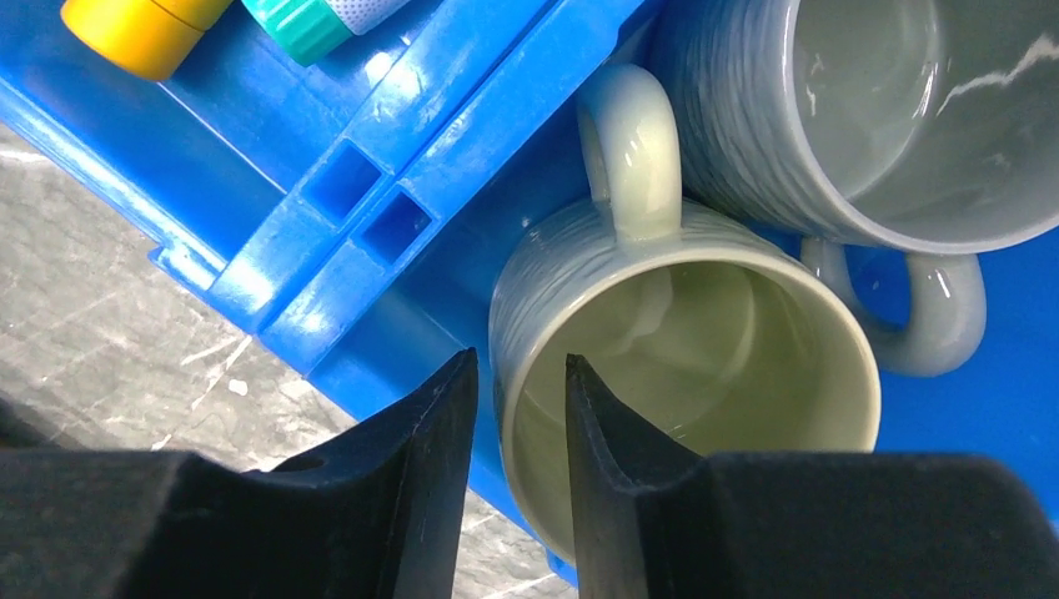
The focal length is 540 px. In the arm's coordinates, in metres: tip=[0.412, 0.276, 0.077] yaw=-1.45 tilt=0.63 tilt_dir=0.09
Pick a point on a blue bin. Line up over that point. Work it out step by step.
Blue bin: at (274, 167)
Going straight down, the gripper lands at: (518, 364)
Gap right in the image ≈ -0.086 m
Gap up in the image ≈ 0.052 m
Image right, in the arm's axes = (cos(yaw), sin(yaw)) = (cos(-1.45), sin(-1.45)) = (0.121, -0.993)
Image up, in the arm's axes = (-sin(yaw), cos(yaw)) = (0.993, 0.121)
Move = gap right · image right + gap up · image up = -0.086 · (0.121, -0.993) + 0.052 · (0.993, 0.121) = (0.041, 0.092) m
New position = tip + move = (0.412, 0.276) + (0.041, 0.092) = (0.453, 0.368) m
Distance to move = √(0.041² + 0.092²) = 0.101 m
Lined up already (within 0.02 m)? 0.101 ≥ 0.02, so no
